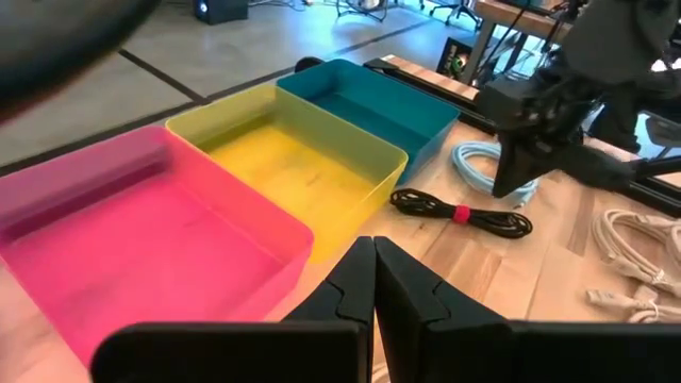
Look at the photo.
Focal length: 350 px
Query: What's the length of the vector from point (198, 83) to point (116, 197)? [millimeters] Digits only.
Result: 2312
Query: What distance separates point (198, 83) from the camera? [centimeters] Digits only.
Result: 243.4
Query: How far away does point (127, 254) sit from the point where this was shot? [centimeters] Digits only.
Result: 34.8
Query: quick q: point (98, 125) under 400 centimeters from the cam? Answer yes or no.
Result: Yes
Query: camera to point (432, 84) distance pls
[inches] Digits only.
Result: 29.8
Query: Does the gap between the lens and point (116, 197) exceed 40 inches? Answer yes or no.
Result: No
